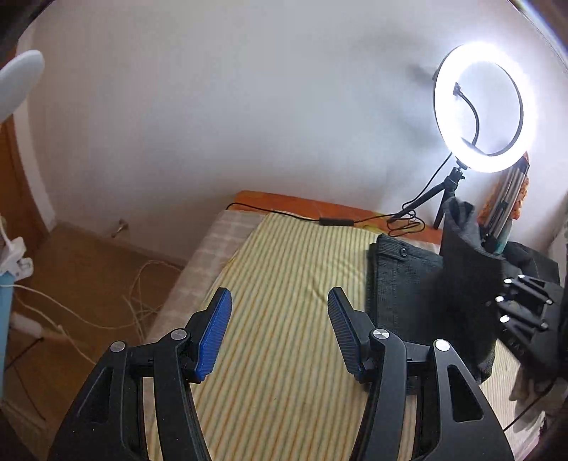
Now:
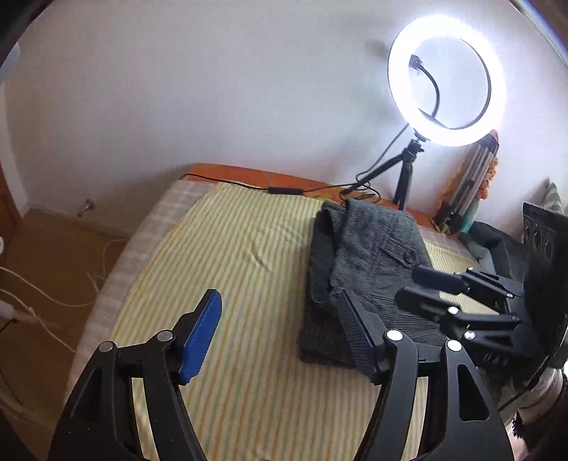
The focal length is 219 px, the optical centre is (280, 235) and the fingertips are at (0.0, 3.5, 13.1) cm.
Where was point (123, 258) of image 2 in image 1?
[176, 294]
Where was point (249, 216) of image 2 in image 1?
[305, 251]
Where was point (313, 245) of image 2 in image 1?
[369, 278]
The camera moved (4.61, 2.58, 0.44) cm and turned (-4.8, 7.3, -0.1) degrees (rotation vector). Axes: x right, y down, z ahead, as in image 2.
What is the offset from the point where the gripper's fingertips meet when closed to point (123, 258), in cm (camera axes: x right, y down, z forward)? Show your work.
Match in image 1: (176, 294)
Lens distortion: too large to triangulate
Depth ≈ 25.4 cm
Right of the camera ≈ -22.5 cm
Down from the camera ≈ 3.4 cm
Offset = (right, down, depth) - fingertips = (-22.5, 3.4, 25.4) - (0.0, 3.5, 13.1) = (-22.5, -0.1, 12.3) cm
Would the fingertips close on that exact spot? no
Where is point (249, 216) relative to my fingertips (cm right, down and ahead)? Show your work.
Match in image 1: (305, 251)
Lens distortion: small
Corrected for the turn = (305, 251) rotated by (4.8, -7.3, 0.1) degrees = (277, 233)
Disparity in x = 277 - 249 = 28 px
Pixels from centre = 277 - 280 = -3 px
Depth = (focal length · move right - pixels from centre · move ahead) / disparity = (219 · 4.61 - (-3) · 0.44) / 28 = (1009.59 - (-1.32)) / 28 = 1010.91 / 28 = 36.1 cm
Right of the camera ≈ -5.2 cm
Down from the camera ≈ -3.0 cm
Offset = (right, down, depth) - fingertips = (-5.2, -3.0, 36.1) - (0.0, 3.5, 13.1) = (-5.2, -6.5, 23.0) cm
Would the fingertips close on that exact spot? no
